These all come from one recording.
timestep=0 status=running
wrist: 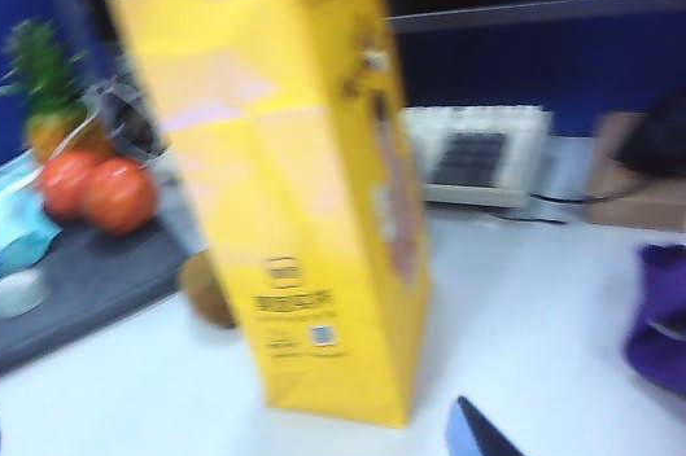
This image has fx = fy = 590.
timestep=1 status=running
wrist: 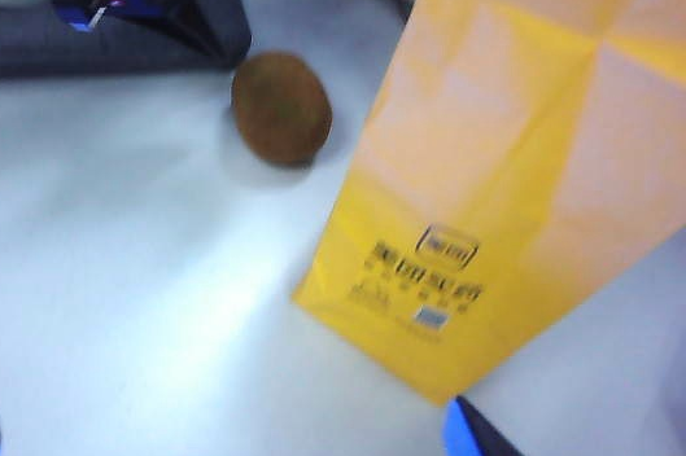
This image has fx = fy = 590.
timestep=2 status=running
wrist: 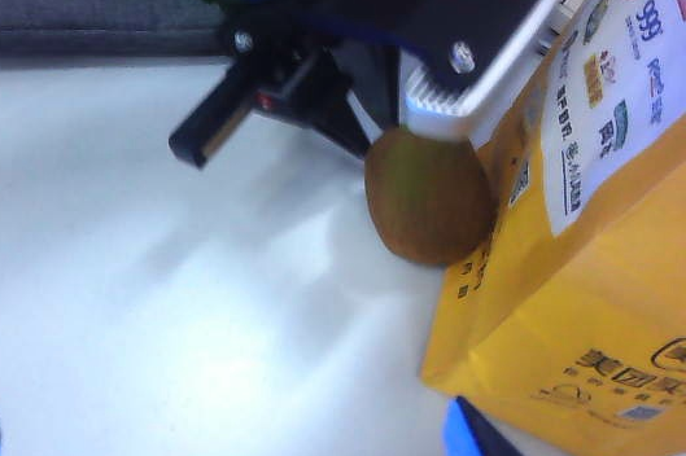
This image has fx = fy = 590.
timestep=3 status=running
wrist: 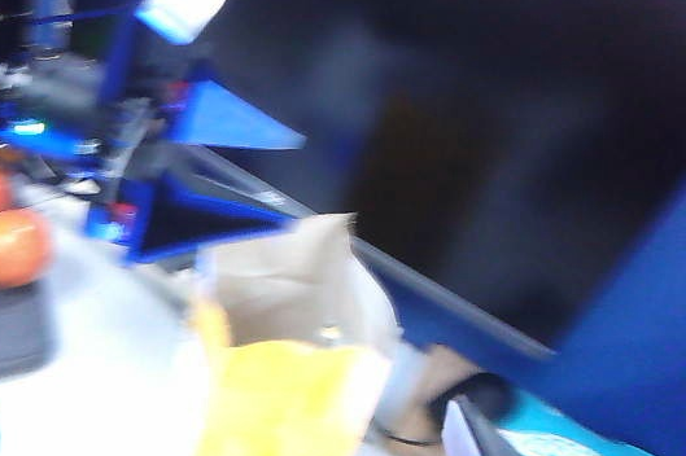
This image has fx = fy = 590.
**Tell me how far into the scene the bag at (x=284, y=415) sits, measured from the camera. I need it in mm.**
338mm

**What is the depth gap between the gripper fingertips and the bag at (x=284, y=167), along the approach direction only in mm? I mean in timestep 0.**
195mm

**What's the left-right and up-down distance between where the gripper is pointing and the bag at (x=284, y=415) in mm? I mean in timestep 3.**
right: 9mm; down: 210mm

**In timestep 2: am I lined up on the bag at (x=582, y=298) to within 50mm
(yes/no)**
no

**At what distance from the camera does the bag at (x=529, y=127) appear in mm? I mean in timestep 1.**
171mm

